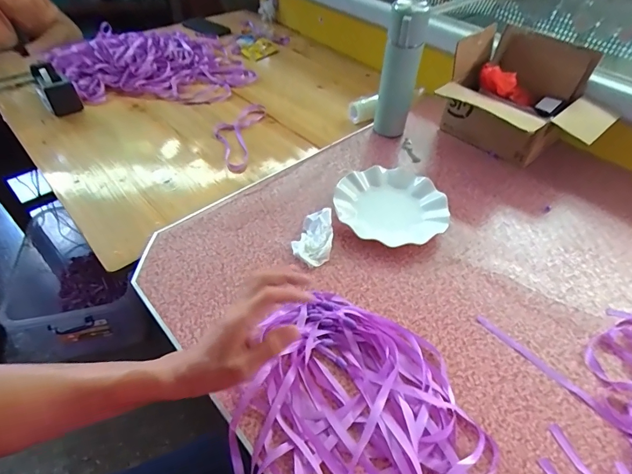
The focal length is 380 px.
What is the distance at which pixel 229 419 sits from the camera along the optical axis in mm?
414

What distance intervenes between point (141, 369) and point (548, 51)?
2.805ft

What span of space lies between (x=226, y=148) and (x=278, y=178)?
190 millimetres

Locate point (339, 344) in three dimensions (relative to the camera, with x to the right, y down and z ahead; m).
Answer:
(0.030, 0.134, 0.472)

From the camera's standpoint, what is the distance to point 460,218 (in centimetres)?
63.7

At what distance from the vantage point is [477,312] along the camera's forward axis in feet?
1.69

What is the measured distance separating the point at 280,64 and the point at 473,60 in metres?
0.56

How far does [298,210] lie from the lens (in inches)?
25.17

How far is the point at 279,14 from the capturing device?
1159 millimetres

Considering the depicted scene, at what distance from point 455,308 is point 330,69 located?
74.0cm

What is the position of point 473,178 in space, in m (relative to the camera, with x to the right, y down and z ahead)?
(0.297, -0.110, 0.712)

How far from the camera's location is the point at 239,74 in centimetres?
102.1

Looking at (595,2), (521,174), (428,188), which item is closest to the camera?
(428,188)

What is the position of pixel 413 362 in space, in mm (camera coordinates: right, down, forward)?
(118, 153, 461)

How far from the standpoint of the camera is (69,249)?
1.41 meters

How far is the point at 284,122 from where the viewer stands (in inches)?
35.41

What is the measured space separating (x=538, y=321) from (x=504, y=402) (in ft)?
0.44

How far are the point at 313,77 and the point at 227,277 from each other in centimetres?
67.3

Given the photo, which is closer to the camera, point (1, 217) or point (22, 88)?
point (22, 88)

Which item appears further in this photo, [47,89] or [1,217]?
[1,217]

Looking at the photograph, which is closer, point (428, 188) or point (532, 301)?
point (532, 301)

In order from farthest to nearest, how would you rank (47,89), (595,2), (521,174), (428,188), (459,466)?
(595,2) > (47,89) > (521,174) > (428,188) > (459,466)

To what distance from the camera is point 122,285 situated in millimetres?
1219
